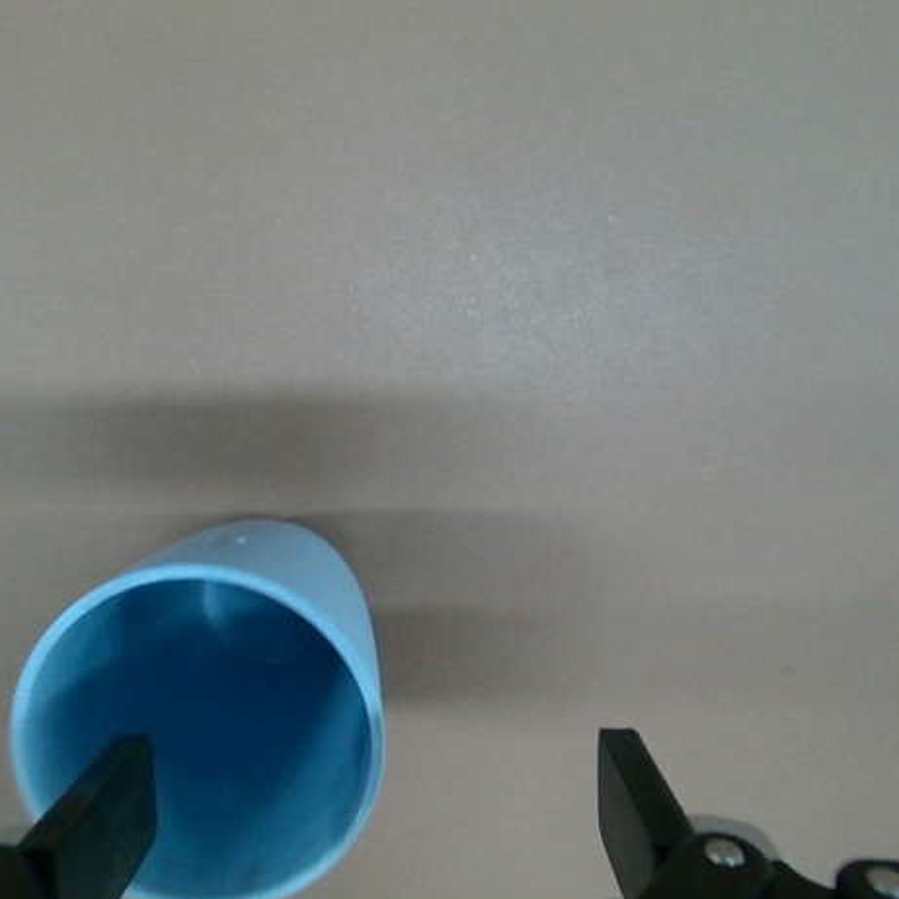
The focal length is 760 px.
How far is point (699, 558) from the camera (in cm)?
25.4
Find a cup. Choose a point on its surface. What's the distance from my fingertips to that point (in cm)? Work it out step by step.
Where the fingertips would meet: pixel (376, 745), depth ≈ 16.4 cm
Cup: pixel (229, 652), depth ≈ 25.4 cm
Forward = object depth − fingertip depth = 25.4 − 16.4 = 9.0 cm
Right of the fingertips ≈ -5.6 cm
Down from the fingertips ≈ 0.1 cm
Total distance = √(forward² + right² + down²) = √(9.0² + (-5.6)² + 0.1²) = 10.6 cm
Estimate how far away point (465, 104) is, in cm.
23.0
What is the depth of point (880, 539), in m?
0.255
